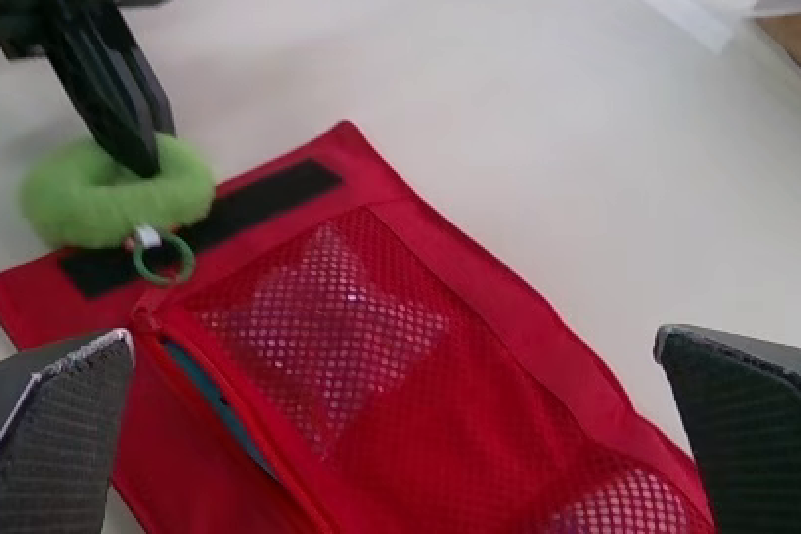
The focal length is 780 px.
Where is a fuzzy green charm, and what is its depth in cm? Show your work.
Position in the image: (80, 198)
Endpoints: (20, 197), (213, 187)
Size in pixels = sqrt((213 - 20)^2 + (197 - 187)^2) = 193 px
Real size ≈ 7.7 cm
Distance from the camera = focal length * real size / size in pixels = 780 * 7.7 / 193 = 31.1 cm
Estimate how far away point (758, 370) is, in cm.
8.0
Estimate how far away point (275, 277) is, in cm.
31.2
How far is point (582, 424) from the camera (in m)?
0.299
